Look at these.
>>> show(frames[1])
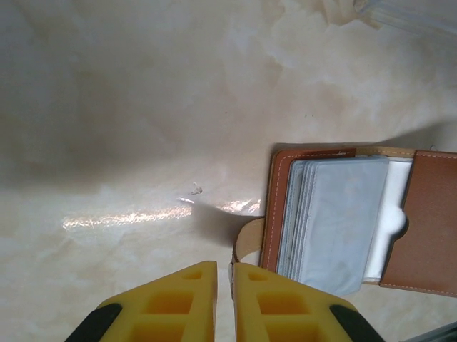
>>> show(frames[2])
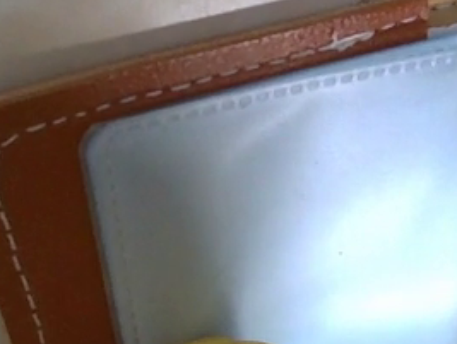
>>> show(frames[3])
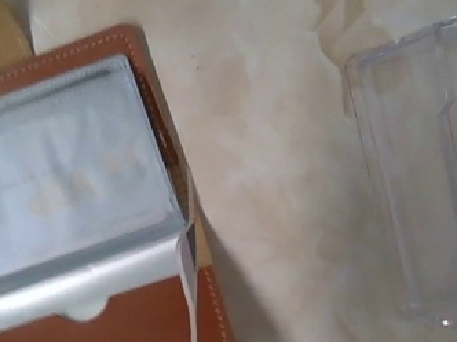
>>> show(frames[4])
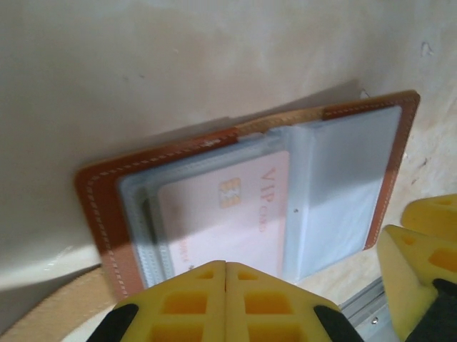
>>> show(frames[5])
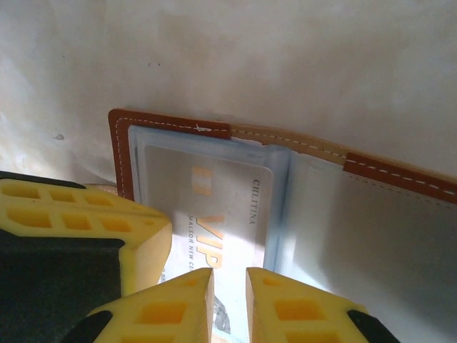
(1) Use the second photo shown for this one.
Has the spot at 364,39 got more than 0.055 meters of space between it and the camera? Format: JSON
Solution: {"result": true}
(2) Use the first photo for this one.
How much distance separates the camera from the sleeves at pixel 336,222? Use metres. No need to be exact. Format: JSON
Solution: {"result_m": 0.17}
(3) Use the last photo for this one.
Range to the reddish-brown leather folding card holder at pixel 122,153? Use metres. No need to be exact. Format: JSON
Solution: {"result_m": 0.13}
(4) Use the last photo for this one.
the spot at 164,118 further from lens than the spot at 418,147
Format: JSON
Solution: {"result": true}
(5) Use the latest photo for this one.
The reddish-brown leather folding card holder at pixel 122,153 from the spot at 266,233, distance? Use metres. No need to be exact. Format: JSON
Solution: {"result_m": 0.07}
